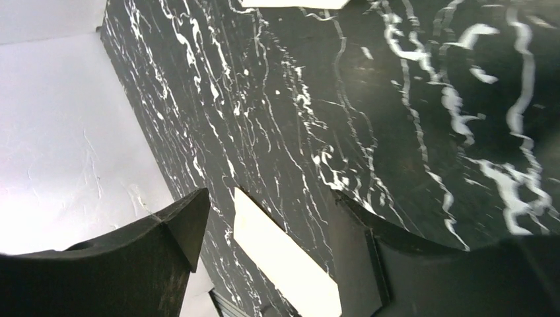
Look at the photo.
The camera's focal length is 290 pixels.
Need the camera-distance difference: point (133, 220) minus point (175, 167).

approximately 4.0 inches

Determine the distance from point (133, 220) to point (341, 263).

approximately 28.5 inches

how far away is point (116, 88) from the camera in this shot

approximately 27.9 inches

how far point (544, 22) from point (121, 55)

approximately 26.5 inches

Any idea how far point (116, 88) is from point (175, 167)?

approximately 11.2 inches

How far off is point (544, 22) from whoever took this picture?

approximately 4.9 inches

